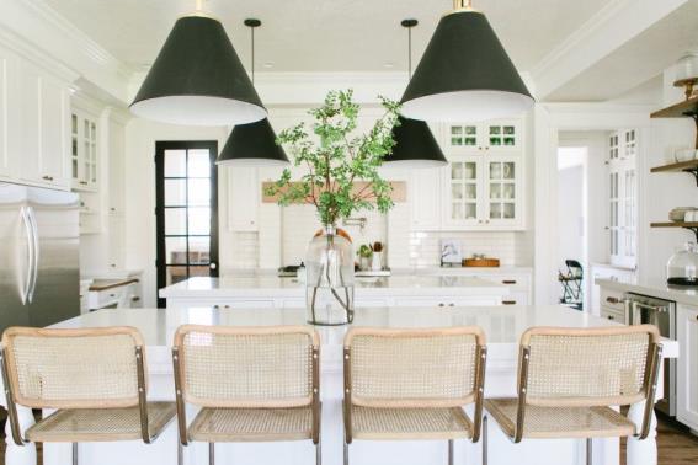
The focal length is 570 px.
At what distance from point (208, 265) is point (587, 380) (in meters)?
5.14

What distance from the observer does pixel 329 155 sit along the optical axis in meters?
2.39

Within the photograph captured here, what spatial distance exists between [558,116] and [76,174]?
4688mm

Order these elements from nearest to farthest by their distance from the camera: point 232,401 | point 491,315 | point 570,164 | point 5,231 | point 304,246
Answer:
1. point 232,401
2. point 491,315
3. point 5,231
4. point 304,246
5. point 570,164

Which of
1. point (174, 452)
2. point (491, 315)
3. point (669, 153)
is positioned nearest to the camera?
point (174, 452)

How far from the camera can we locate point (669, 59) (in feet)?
14.6

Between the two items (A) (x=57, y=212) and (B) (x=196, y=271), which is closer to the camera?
(A) (x=57, y=212)

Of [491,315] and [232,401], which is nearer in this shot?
[232,401]

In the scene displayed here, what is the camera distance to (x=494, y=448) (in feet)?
7.33

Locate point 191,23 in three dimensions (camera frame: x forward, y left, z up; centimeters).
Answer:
(207, 57, 76)

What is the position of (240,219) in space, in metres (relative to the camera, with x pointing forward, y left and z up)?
(6.05, 1.15, 0.14)

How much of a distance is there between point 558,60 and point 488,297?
244 cm

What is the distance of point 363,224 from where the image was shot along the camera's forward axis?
634cm

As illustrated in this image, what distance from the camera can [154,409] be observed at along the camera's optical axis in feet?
6.62

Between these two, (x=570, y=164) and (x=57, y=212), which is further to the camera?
(x=570, y=164)

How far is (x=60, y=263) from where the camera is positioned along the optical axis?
4.21 meters

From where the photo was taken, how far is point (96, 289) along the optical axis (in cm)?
487

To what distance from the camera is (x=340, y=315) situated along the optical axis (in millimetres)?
2462

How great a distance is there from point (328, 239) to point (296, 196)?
0.25 meters

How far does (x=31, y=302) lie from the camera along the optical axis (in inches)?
150

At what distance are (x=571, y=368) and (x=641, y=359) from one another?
226mm

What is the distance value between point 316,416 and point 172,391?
0.72 meters

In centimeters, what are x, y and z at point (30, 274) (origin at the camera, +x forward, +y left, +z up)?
(378, 213, -28)
